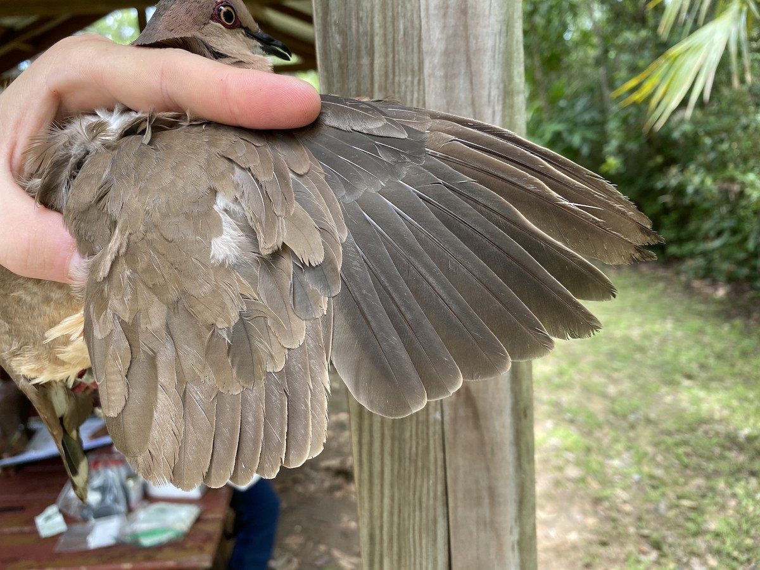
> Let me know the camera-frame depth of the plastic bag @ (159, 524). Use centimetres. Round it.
126 cm
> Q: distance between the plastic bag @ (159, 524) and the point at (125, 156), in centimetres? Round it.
78 cm
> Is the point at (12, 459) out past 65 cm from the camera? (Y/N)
Y
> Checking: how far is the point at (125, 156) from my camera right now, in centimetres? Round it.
72 cm
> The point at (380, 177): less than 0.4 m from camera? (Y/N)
N
